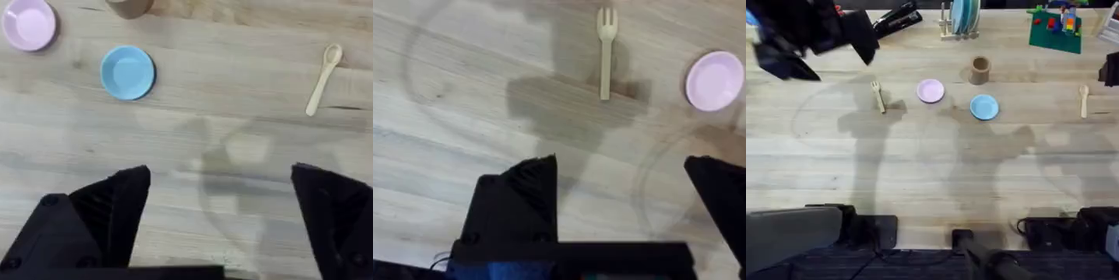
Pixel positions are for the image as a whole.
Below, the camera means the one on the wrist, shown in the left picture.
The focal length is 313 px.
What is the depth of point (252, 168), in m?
0.471
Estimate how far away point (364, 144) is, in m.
0.466
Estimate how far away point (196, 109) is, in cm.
46.9
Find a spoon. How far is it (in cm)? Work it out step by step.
Location: (323, 79)
Opposite edges: (305, 112), (338, 43)
Size in the image = sqrt((338 - 305)^2 + (112 - 43)^2) = 76 px
True size ≈ 11.1 cm
Distance = focal length * true size / size in the image = 313 * 11.1 / 76 = 45.7 cm
